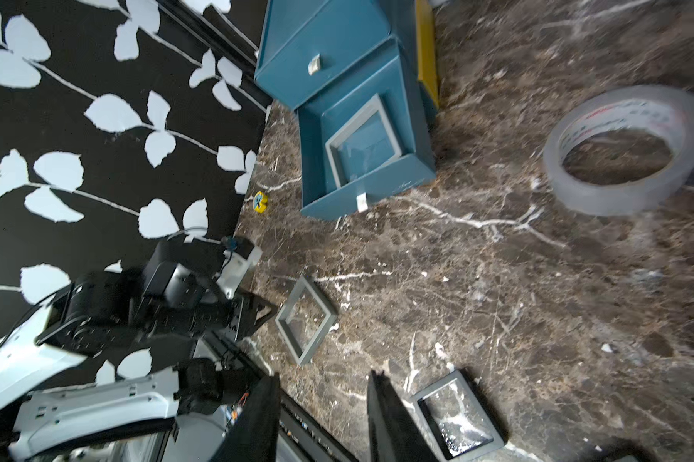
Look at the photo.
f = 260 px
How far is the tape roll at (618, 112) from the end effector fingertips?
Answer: 0.359 meters.
